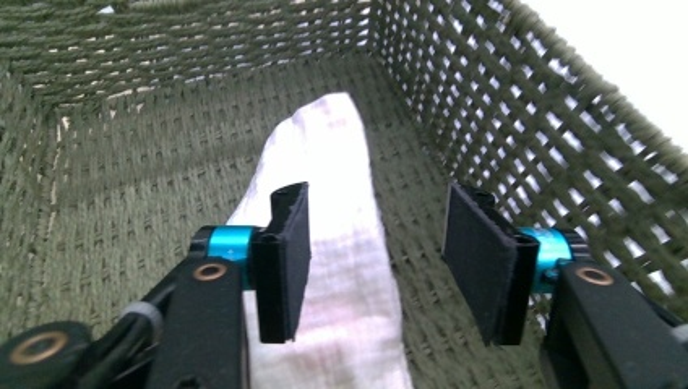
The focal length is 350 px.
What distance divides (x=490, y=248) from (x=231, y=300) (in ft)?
0.185

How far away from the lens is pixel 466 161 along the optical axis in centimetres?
20.3

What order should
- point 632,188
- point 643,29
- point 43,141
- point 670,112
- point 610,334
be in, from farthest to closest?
1. point 643,29
2. point 670,112
3. point 43,141
4. point 632,188
5. point 610,334

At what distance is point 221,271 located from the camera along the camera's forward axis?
0.069 meters

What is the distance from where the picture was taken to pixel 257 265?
2.95 inches

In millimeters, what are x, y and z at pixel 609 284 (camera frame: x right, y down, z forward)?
(50, 17, 65)

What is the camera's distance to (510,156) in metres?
0.167

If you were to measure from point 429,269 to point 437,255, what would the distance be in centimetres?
1.0

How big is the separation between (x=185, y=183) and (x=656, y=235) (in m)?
0.230

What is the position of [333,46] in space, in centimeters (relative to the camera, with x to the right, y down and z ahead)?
(-0.7, -12.0, 28.6)

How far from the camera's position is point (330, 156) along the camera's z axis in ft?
0.627

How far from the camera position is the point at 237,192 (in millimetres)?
220

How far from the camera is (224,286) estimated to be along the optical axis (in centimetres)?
6.4

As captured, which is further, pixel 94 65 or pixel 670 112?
pixel 670 112

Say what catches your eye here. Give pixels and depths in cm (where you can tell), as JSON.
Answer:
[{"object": "basket wall", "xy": [520, 122], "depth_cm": 15.6}, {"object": "cloth", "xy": [341, 243]}]

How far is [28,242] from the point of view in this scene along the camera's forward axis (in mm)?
192

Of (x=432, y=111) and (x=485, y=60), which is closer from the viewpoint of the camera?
(x=485, y=60)
